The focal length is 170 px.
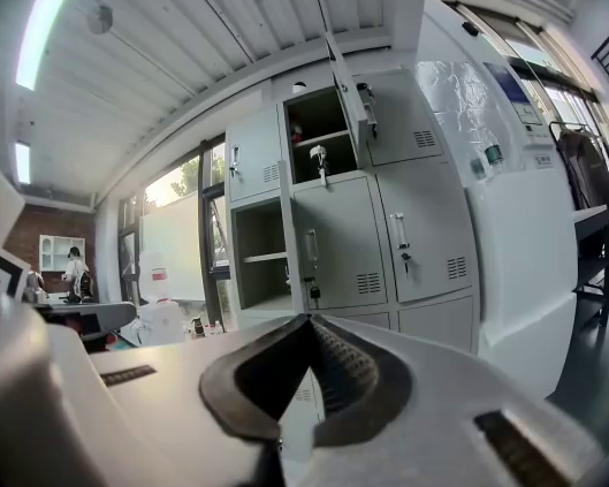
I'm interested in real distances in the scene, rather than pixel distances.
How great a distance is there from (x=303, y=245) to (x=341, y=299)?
0.22m

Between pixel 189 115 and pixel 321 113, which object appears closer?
pixel 321 113

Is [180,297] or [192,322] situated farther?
[180,297]

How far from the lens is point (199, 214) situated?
1643 mm

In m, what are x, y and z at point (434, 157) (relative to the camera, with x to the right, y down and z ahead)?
(0.435, -0.284, 0.455)

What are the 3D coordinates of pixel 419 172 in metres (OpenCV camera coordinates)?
(0.375, -0.229, 0.472)

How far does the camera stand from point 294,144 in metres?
0.67

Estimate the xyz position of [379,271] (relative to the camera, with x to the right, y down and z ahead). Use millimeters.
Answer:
(233, 88, 515)

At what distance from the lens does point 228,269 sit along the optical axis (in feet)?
5.02

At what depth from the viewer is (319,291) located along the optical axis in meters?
0.38

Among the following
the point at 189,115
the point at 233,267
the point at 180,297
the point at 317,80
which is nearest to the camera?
the point at 233,267

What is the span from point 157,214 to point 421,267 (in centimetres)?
298.6

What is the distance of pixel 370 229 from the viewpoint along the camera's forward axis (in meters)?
0.53

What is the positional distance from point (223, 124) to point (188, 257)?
1532 millimetres

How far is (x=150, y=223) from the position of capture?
2113 mm

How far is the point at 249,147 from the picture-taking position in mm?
676

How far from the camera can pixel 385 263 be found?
0.51 metres

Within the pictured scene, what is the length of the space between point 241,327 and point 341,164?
85.1cm

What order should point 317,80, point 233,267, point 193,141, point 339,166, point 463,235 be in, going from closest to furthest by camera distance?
1. point 463,235
2. point 233,267
3. point 339,166
4. point 317,80
5. point 193,141

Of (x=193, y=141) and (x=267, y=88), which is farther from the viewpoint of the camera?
(x=193, y=141)

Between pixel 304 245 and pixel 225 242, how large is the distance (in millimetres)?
1451

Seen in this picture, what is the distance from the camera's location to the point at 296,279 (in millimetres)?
357

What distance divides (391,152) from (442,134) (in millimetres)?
215
